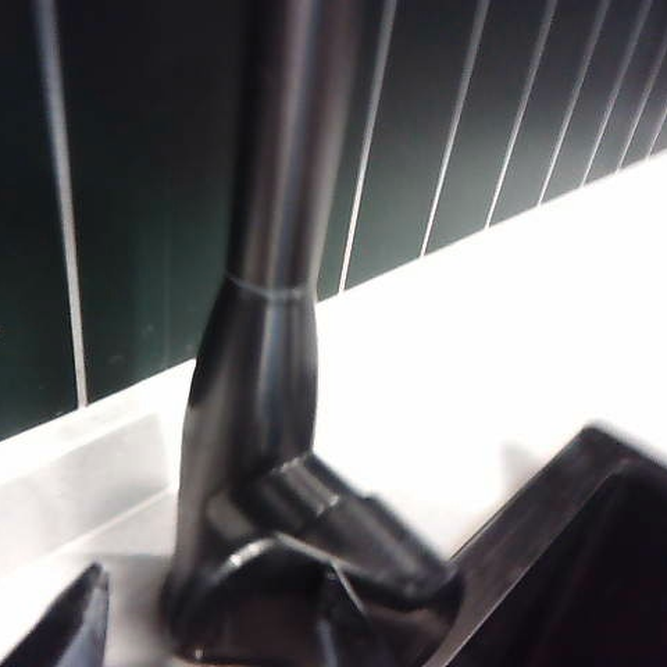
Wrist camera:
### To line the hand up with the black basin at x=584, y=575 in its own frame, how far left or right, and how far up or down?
right 7.1 inches, then down 8.2 inches

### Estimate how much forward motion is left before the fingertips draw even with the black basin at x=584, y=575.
7.1 inches

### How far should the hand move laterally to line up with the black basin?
right 7.1 inches

